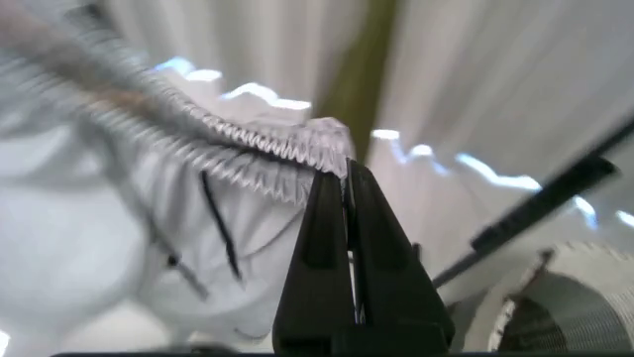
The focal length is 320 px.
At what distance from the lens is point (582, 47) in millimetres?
823

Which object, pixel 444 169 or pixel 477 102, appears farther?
pixel 444 169

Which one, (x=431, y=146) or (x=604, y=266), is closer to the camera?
(x=604, y=266)

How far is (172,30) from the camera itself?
1.353m

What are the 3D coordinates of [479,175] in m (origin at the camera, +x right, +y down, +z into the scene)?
(0.693, -0.010, 1.309)

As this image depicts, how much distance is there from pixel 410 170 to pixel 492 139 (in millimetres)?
319

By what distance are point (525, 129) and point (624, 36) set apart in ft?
1.172

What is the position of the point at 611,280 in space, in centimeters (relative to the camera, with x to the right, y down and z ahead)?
(69.0, 23.7, 71.6)

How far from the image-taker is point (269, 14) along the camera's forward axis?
44.47 inches

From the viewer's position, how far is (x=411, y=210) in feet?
3.935

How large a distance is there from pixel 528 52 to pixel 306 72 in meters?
0.745

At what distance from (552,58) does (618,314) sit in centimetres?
67.3

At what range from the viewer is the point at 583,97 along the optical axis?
924 millimetres

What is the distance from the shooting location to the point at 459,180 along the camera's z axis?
128.7cm

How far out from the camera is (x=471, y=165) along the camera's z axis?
130.6 centimetres

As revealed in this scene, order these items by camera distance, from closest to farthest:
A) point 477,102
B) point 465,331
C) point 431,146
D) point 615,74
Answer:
1. point 465,331
2. point 615,74
3. point 477,102
4. point 431,146

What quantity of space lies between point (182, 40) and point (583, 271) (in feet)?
5.201

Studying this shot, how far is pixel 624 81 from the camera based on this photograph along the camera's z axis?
2.797 ft

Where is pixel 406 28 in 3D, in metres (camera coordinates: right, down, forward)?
(0.291, -0.459, 0.977)

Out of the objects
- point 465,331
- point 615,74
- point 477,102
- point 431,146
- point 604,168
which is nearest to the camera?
point 604,168

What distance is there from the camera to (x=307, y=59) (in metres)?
1.212

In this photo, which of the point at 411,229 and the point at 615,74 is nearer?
the point at 615,74

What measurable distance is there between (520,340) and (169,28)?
1.708 m
